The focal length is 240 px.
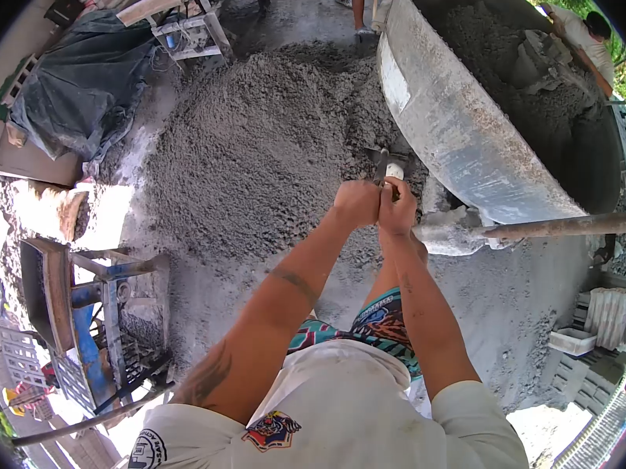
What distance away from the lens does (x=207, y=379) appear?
0.212m

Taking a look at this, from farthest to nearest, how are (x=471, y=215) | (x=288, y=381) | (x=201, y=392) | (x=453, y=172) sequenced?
(x=471, y=215), (x=453, y=172), (x=288, y=381), (x=201, y=392)

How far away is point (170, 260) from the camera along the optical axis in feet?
4.979

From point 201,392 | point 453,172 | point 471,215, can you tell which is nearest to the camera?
point 201,392

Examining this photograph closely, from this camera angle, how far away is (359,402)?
0.267 metres

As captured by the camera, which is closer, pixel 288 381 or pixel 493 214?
pixel 288 381

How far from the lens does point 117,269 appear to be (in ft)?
3.272

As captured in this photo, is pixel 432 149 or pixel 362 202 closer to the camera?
pixel 362 202

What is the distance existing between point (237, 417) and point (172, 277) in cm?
163.7

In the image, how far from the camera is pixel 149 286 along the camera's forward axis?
5.084ft

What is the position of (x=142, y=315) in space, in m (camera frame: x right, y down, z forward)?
(-1.417, 0.654, 1.558)

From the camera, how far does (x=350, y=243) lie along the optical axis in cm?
140.9

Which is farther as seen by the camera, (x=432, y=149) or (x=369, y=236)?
(x=369, y=236)

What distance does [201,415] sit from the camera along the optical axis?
0.566 feet

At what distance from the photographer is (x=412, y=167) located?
1136mm

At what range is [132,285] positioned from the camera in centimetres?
158.2

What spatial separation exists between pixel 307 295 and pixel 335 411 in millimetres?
176

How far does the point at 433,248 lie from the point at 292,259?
37.23 inches

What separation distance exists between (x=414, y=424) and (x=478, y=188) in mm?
829

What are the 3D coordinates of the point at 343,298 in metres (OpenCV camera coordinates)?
(0.193, 0.403, 1.478)

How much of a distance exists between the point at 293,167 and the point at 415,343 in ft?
3.585

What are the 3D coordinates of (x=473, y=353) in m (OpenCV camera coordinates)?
(1.241, 0.905, 1.393)

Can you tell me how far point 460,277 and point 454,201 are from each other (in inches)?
31.29
